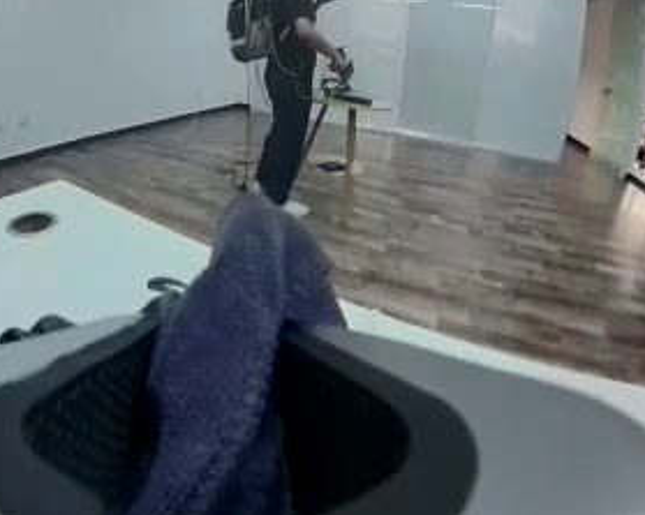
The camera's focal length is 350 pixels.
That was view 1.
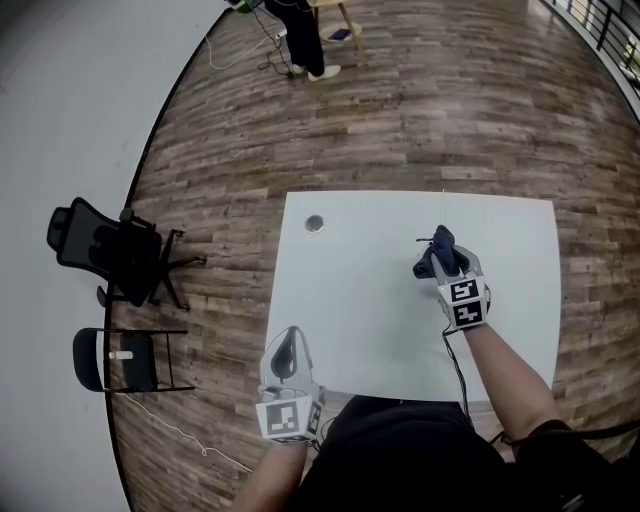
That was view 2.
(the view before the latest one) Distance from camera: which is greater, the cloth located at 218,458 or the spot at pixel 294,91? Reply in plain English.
Of the cloth located at 218,458 and the spot at pixel 294,91, the more remote from the camera is the spot at pixel 294,91.
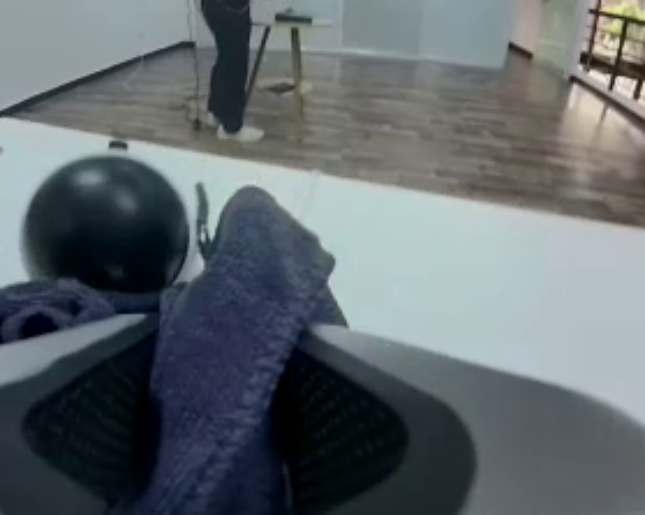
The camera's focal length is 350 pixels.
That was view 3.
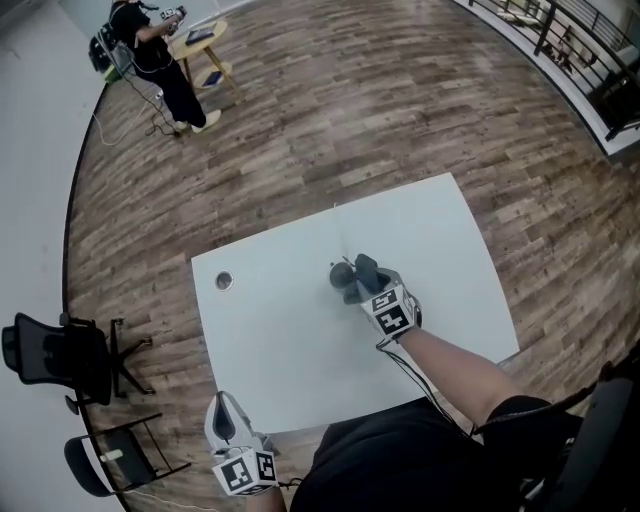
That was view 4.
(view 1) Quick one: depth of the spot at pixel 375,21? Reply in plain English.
The z-distance from the camera to the spot at pixel 375,21 is 371 cm.
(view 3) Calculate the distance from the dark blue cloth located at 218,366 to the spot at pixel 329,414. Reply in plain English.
Measured in 3D, the distance from the dark blue cloth located at 218,366 to the spot at pixel 329,414 is 3 cm.
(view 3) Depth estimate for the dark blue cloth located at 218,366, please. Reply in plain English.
Relative to the camera, the dark blue cloth located at 218,366 sits at a depth of 8 cm.
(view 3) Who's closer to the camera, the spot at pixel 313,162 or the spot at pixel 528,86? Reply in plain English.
Of the spot at pixel 313,162 and the spot at pixel 528,86, the shallower in depth is the spot at pixel 313,162.
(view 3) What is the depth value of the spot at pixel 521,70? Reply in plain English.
The distance from the camera to the spot at pixel 521,70 is 406 cm.
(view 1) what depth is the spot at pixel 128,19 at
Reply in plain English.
The distance from the camera to the spot at pixel 128,19 is 239 cm.
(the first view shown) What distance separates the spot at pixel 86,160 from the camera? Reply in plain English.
The spot at pixel 86,160 lies at roughly 226 cm from the camera.
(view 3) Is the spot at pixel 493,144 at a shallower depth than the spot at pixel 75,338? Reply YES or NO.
NO
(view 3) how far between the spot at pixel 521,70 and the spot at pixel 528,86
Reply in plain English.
The vector from the spot at pixel 521,70 to the spot at pixel 528,86 has a length of 88 cm.
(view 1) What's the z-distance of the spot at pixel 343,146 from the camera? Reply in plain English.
Relative to the camera, the spot at pixel 343,146 sits at a depth of 345 cm.
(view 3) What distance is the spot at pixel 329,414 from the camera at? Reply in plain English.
The spot at pixel 329,414 has a depth from the camera of 9 cm.
